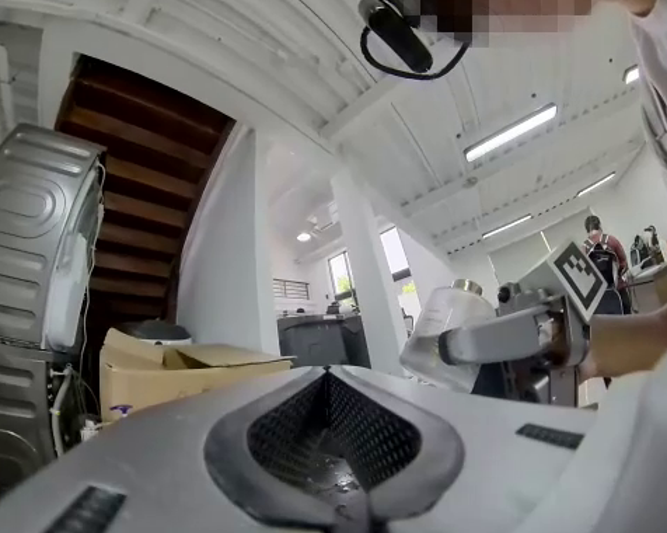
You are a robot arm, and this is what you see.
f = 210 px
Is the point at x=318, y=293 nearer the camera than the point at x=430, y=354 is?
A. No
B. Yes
A
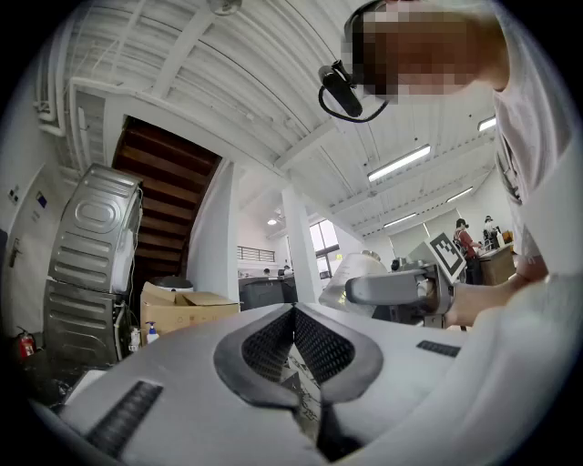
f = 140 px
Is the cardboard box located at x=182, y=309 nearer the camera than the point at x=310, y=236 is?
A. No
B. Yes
B
